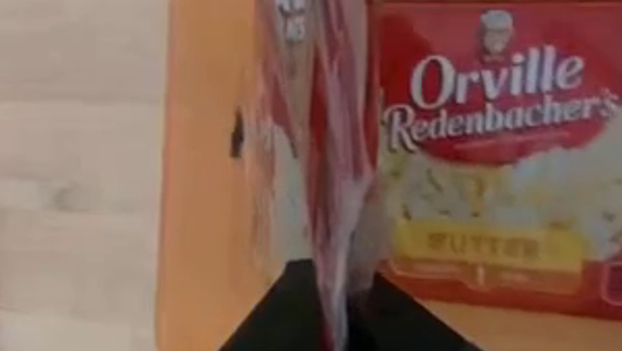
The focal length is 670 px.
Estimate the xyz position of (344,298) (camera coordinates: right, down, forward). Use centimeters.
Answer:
(0.4, 1.6, 8.9)

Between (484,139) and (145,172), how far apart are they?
0.131 meters

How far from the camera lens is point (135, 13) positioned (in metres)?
0.262

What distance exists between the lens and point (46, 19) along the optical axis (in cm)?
27.1

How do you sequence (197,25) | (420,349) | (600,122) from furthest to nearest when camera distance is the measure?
(197,25)
(600,122)
(420,349)

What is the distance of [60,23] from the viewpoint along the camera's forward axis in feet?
0.884

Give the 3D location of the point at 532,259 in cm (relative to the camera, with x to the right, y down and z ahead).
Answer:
(7.1, 2.7, 22.4)

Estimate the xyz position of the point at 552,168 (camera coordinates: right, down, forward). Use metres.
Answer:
(0.076, -0.002, 0.219)

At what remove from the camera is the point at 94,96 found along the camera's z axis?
269 mm

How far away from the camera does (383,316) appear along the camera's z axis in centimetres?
8.2

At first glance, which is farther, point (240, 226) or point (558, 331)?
point (240, 226)

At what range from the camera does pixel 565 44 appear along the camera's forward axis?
0.215m

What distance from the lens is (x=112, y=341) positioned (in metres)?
0.277

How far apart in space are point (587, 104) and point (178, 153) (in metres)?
0.147

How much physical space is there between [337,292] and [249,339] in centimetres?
1.9

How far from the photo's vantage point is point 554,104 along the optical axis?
0.217m

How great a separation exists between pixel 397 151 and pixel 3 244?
17.9cm

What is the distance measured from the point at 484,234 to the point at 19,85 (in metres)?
0.197

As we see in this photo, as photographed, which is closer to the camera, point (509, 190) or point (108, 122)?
point (509, 190)

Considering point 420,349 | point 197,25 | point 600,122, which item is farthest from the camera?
point 197,25

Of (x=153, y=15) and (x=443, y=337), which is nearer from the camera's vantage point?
(x=443, y=337)

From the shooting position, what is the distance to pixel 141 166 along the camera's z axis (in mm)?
267

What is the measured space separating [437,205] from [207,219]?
0.090m
